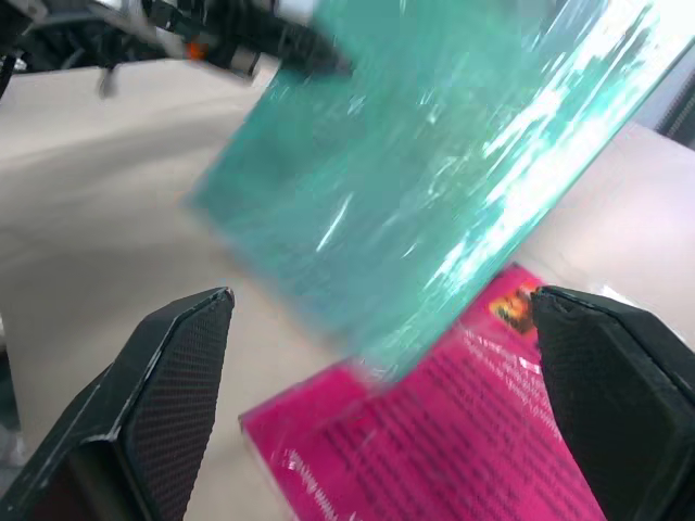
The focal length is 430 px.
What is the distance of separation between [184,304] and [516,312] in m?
0.240

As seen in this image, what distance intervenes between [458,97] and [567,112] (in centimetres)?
5.7

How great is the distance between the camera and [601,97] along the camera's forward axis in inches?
7.91

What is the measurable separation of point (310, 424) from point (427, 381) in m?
0.068

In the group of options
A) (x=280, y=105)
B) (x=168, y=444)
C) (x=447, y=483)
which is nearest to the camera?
(x=168, y=444)

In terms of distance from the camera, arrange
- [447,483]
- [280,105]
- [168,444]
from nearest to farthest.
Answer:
[168,444]
[447,483]
[280,105]

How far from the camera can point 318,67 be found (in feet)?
0.853

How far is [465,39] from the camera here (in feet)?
0.785

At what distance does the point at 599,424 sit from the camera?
0.072m

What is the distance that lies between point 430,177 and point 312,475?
162 millimetres

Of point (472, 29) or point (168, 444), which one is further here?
point (472, 29)

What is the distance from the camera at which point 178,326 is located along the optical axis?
75 millimetres

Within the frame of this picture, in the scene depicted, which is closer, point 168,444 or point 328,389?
point 168,444

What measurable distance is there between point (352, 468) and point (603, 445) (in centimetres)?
14.7

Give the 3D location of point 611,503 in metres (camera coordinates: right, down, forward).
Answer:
(0.044, 0.039, 0.068)

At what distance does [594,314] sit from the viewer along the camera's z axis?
7.7 cm

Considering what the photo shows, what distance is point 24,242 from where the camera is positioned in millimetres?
315

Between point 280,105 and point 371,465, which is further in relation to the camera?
point 280,105

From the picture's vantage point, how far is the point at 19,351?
24.8 centimetres

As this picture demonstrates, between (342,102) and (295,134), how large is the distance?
0.116 ft

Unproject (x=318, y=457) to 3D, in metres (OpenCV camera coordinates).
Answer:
(-0.011, 0.093, 0.200)

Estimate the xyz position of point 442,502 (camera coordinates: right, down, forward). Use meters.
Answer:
(0.045, 0.108, 0.190)

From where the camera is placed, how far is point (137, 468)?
59mm
